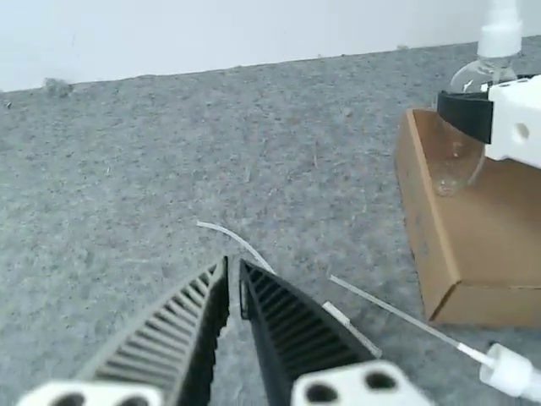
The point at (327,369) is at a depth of 3.2 inches.
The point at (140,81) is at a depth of 17.3 inches.
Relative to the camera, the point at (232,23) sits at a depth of 16.4 inches.
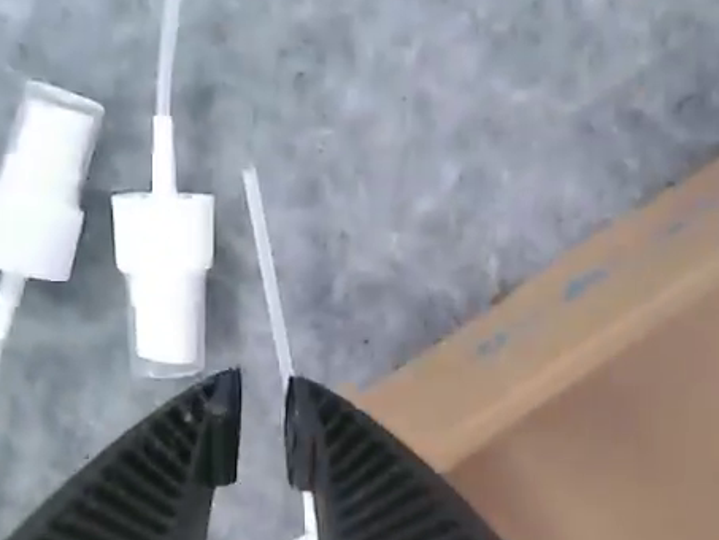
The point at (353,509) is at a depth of 4.0 inches.
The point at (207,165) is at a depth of 6.7 inches.
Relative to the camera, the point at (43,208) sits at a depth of 5.9 inches.
